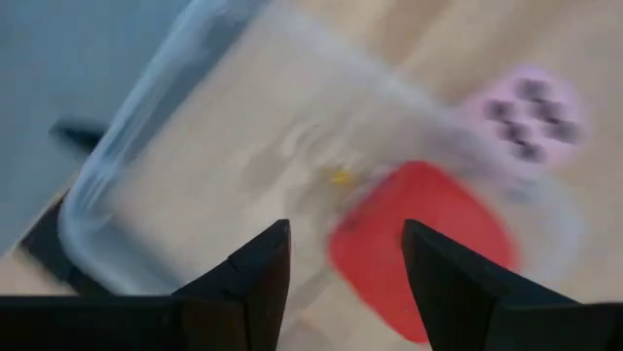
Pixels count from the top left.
Query: Test item: indicate whether the pink die is located left or right of the gripper.
Result: The answer is right.
Query: Estimate the camera's range to the pink die. No need to be exact.
Result: That's 12 inches.
